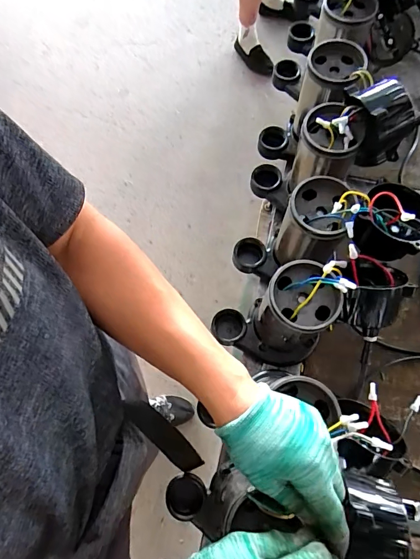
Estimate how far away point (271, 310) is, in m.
0.495
